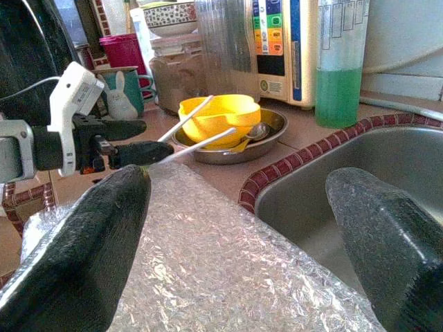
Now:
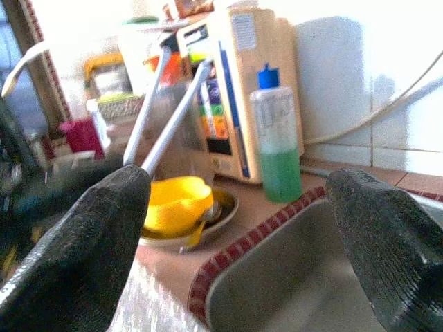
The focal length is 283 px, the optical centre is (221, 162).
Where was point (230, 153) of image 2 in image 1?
[282, 73]
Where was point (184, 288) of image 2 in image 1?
[233, 191]
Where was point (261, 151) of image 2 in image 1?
[320, 69]
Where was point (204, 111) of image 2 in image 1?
[258, 22]
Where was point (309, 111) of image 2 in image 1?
[375, 33]
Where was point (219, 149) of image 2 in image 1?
[270, 70]
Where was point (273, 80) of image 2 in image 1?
out of view
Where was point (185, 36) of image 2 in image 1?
out of view
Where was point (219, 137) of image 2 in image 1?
[272, 53]
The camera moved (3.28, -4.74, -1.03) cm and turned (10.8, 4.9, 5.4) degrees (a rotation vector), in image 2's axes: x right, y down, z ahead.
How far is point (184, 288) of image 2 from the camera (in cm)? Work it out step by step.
Match in image 1: (233, 191)
Lens distortion: small
Corrected for the turn = (233, 191) rotated by (-10.8, -4.9, -5.4) degrees = (214, 246)
Parallax in y = 246 - 288 = -42 px
Pixels from centre = 246 - 162 = 84 px
Depth = (focal length * move down - pixels from centre * move ahead) / parallax = (283 * (-4.74) - 84 * (-1.03)) / (-42) = (-1341.42 - (-86.52)) / (-42) = -1254.9 / (-42) = 29.9 cm
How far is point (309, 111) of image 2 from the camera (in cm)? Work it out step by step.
Match in image 1: (375, 33)
Lens distortion: small
Corrected for the turn = (375, 33) rotated by (-10.8, -4.9, -5.4) degrees = (327, 85)
Parallax in y = 85 - 111 = -26 px
Pixels from centre = 85 - 162 = -77 px
Depth = (focal length * move down - pixels from centre * move ahead) / parallax = (283 * (-4.74) - (-77) * (-1.03)) / (-26) = (-1341.42 - 79.31) / (-26) = -1420.73 / (-26) = 54.6 cm
